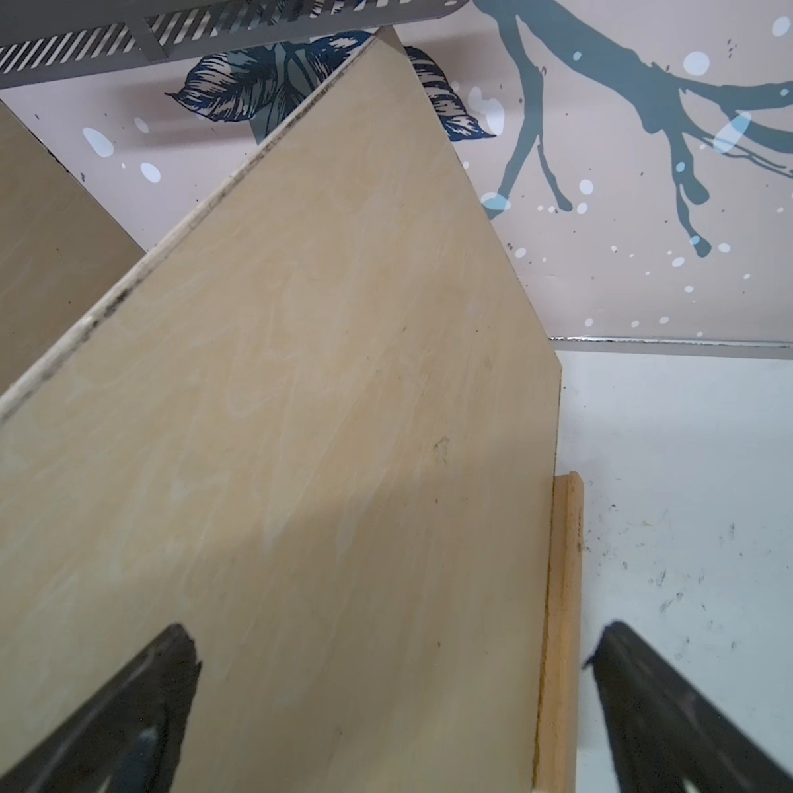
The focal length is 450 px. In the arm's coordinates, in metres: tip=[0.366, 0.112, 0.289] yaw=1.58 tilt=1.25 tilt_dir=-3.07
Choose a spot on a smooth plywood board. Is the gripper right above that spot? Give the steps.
Smooth plywood board: pixel (269, 466)
Going straight down, the gripper lands at: (448, 755)
Error right in the image ~ -0.045 m
Error up in the image ~ 0.055 m
Image right, in the arm's axes = (cos(yaw), sin(yaw)) = (cos(1.58), sin(1.58)) = (-0.009, 1.000)
Image up, in the arm's axes = (-sin(yaw), cos(yaw)) = (-1.000, -0.009)
Move = error right * image right + error up * image up = -0.045 * (-0.009, 1.000) + 0.055 * (-1.000, -0.009) = (-0.055, -0.045) m
Target = tip + move = (0.366, 0.112) + (-0.055, -0.045) = (0.311, 0.067) m
Length of the move = sqrt((-0.055)**2 + (-0.045)**2) = 0.071 m
Lined up (within 0.02 m)? 0.071 >= 0.02, so no
